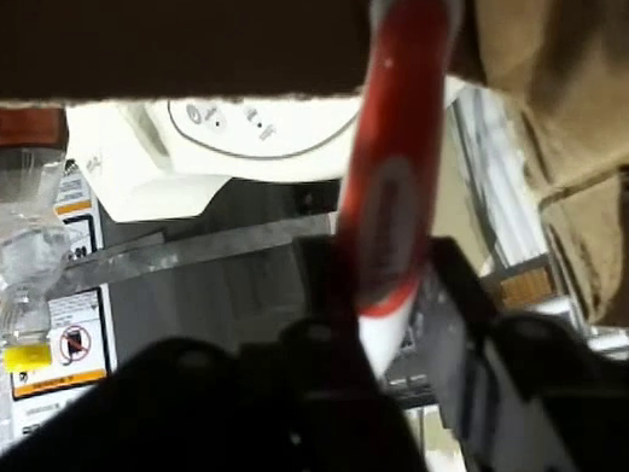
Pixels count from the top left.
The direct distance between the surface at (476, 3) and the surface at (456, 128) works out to 0.804 meters.
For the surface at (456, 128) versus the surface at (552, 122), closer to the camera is the surface at (552, 122).
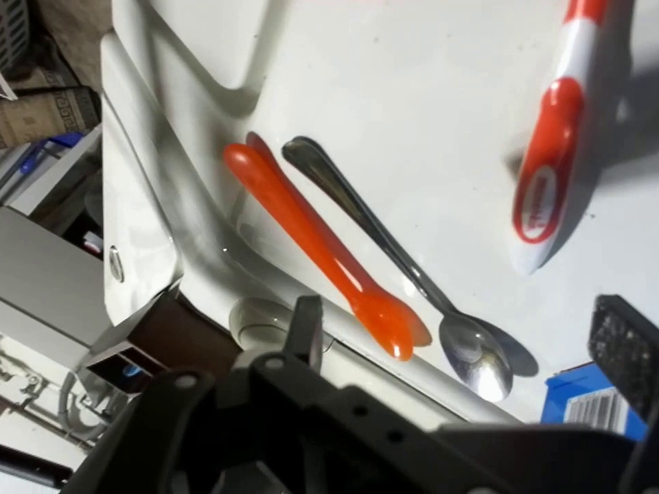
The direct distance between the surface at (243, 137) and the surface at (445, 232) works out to 0.109 meters.
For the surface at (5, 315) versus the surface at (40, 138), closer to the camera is the surface at (5, 315).
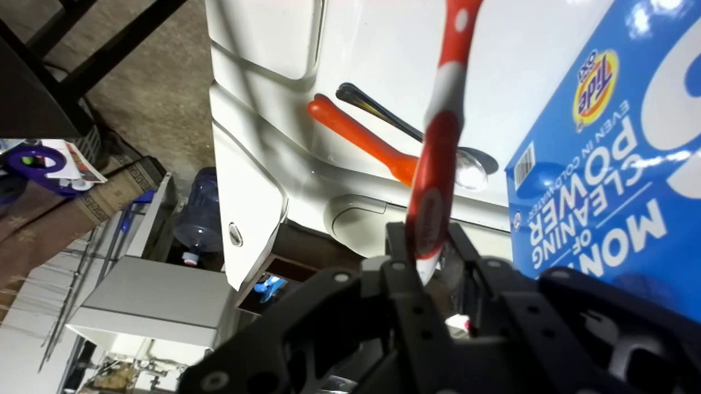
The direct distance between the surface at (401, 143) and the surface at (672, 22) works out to 0.242 meters.
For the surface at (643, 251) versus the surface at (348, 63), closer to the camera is the surface at (643, 251).
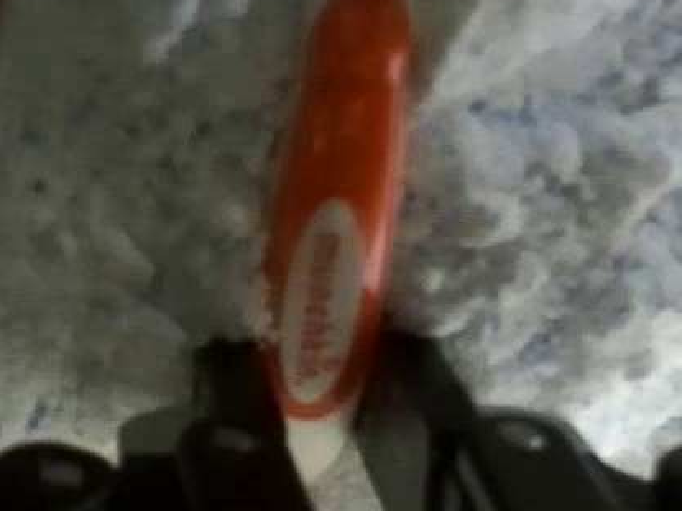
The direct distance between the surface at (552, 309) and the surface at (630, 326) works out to 0.010 meters.
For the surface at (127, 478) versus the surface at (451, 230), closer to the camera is the surface at (127, 478).
